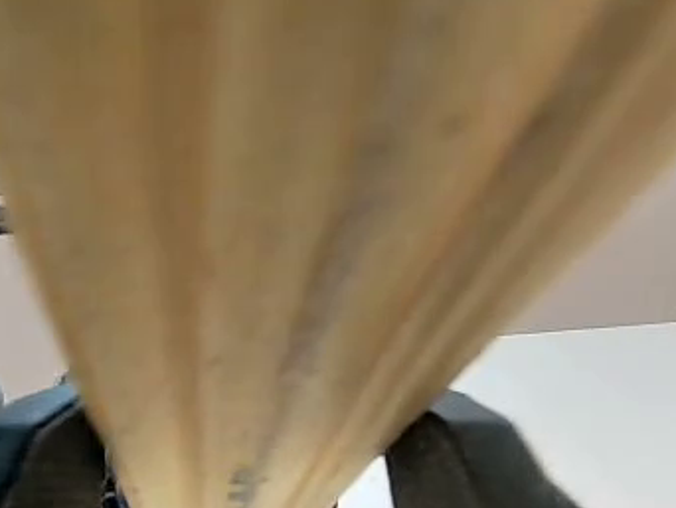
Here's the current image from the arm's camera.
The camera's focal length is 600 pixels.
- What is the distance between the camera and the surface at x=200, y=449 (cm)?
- 7.2 cm.
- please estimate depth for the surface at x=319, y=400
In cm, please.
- 6.6 cm.
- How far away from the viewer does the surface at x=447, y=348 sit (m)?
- 0.066 m.
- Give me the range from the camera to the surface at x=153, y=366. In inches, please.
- 2.4 in.
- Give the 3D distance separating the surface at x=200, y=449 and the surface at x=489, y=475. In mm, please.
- 35 mm.
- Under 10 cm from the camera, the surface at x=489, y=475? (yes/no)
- Yes.
